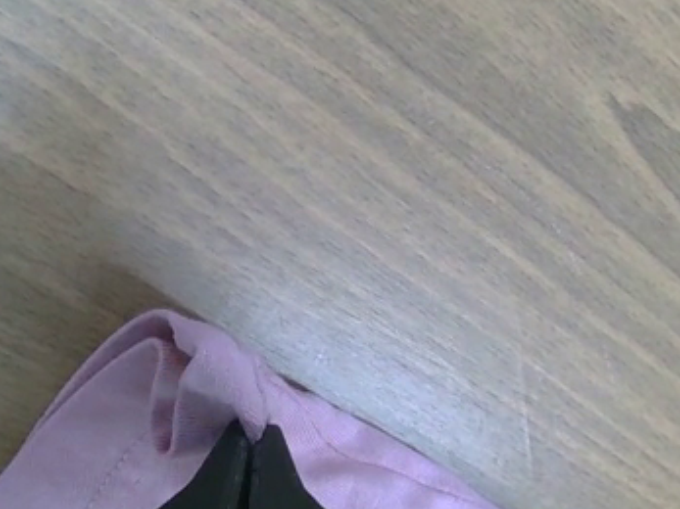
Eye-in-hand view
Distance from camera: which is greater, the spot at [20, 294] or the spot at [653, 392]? The spot at [653, 392]
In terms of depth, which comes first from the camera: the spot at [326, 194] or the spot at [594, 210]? The spot at [326, 194]
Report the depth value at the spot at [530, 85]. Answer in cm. ~18.8 cm
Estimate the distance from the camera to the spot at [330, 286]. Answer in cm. ~17.3 cm
